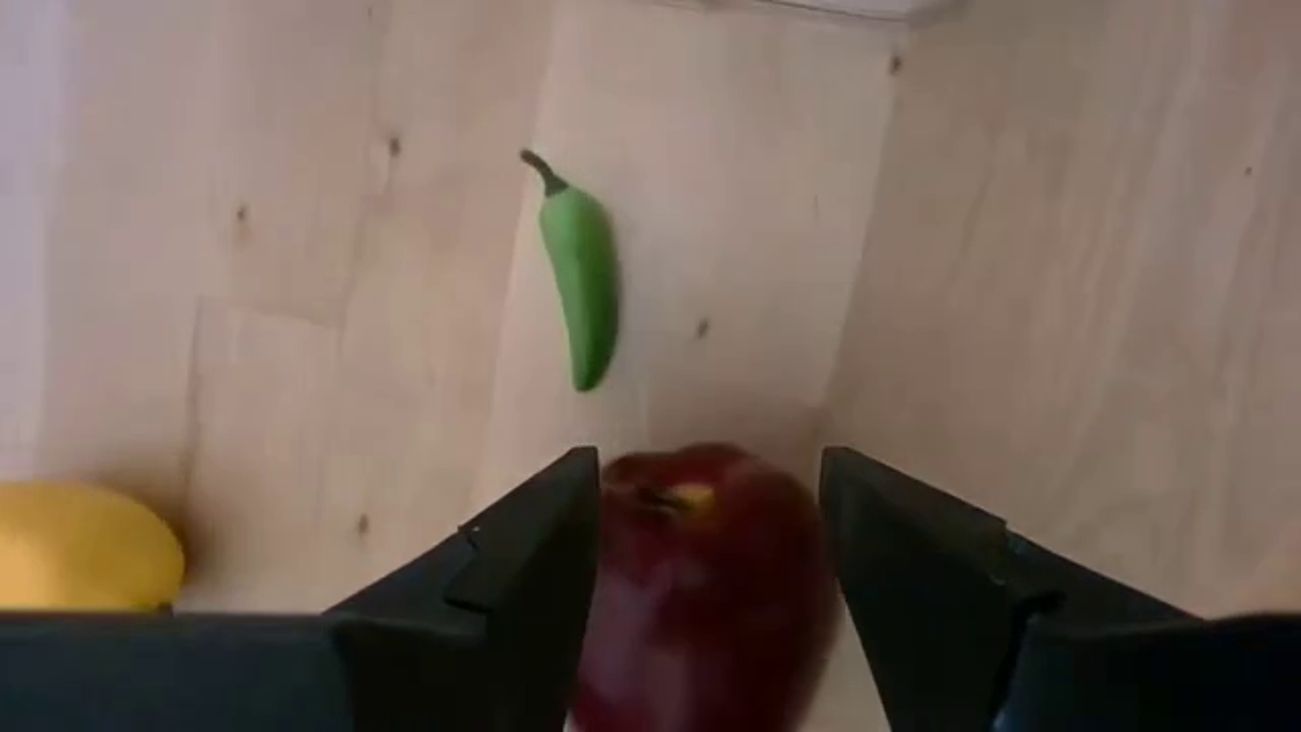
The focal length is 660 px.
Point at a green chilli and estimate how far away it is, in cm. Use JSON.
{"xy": [580, 275], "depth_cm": 17.6}
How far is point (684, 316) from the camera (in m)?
0.18
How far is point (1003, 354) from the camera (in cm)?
17.7
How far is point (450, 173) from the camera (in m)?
0.19
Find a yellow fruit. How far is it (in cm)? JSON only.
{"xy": [84, 547], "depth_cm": 17.0}
